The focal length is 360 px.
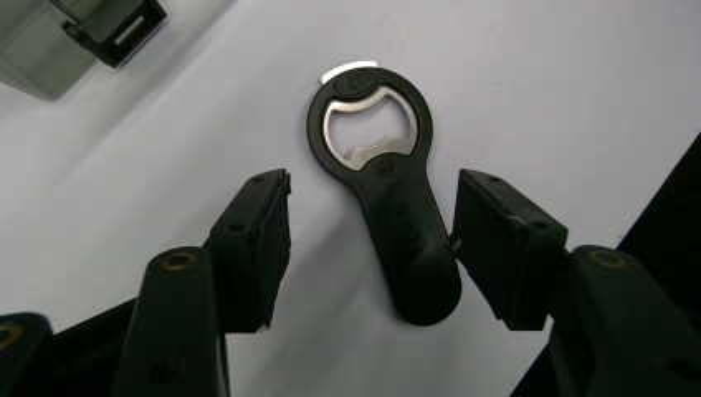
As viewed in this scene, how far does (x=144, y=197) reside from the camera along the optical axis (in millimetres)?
127

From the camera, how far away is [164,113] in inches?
5.09

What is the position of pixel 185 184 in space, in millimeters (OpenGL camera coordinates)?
(-59, 5, -129)

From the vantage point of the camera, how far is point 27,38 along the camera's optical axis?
98 mm

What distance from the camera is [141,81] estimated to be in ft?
0.424

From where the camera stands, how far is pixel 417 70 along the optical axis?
14.1 cm

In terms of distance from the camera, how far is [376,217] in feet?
0.417

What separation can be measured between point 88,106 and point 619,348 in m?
0.161

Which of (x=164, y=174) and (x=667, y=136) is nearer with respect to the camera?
(x=164, y=174)

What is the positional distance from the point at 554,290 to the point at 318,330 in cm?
8.4

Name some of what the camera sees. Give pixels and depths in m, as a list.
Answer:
- white sheet (536,81): 0.146 m
- black bottle opener (389,215): 0.127 m

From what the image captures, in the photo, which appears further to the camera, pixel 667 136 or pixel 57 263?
pixel 667 136

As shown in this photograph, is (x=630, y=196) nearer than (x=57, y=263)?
No

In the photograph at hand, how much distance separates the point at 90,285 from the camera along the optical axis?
0.404 feet

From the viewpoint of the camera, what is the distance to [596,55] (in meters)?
0.150

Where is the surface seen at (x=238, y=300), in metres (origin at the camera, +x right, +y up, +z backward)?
(-0.024, -0.022, -0.076)

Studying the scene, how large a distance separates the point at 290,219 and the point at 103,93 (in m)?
0.080

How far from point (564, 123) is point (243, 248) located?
13.8cm
